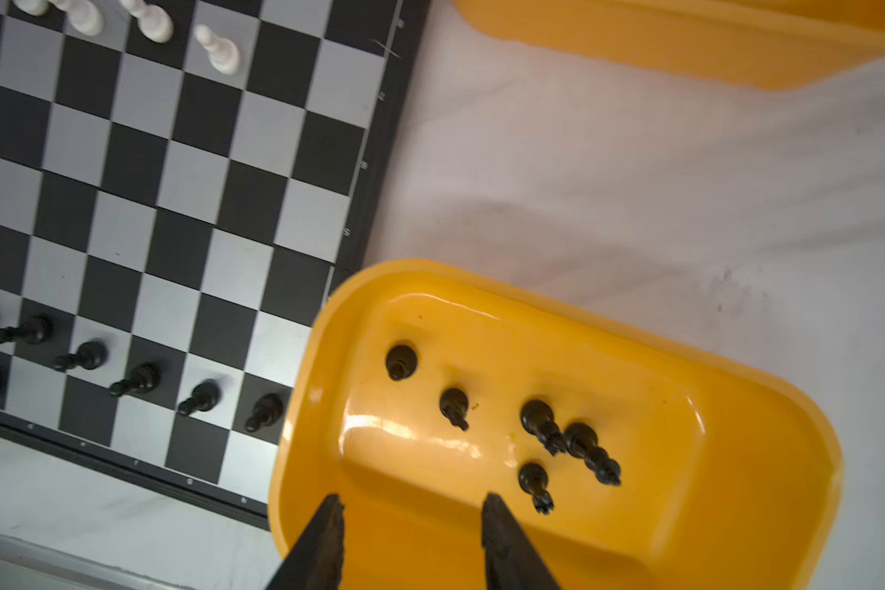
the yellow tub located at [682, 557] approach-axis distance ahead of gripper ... 0.067 m
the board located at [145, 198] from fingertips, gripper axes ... left: 0.149 m / up: 0.045 m / forward: 0.154 m
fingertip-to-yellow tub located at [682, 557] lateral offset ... right: 0.164 m
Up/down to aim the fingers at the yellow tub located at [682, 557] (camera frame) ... down
